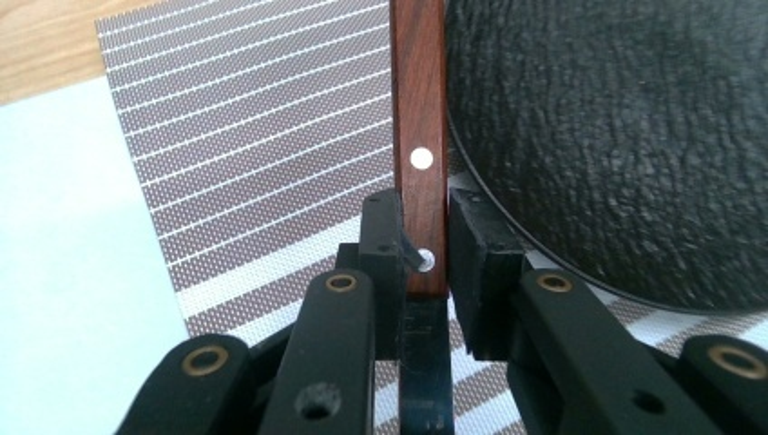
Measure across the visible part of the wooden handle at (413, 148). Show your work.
Real size ≈ 1.2 cm
Edges: (396, 149), (445, 148)
Apparent size = √((445 − 396)² + (149 − 148)²) = 49 px
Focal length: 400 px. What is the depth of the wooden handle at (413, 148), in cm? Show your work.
Depth = focal length × real size ÷ apparent size = 400 × 1.2 ÷ 49 = 9.8 cm
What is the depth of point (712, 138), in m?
0.184
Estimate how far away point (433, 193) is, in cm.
10.1
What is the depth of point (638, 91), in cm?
19.0
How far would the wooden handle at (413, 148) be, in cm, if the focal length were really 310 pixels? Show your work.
Depth = focal length × real size ÷ apparent size = 310 × 1.2 ÷ 49 = 7.6 cm
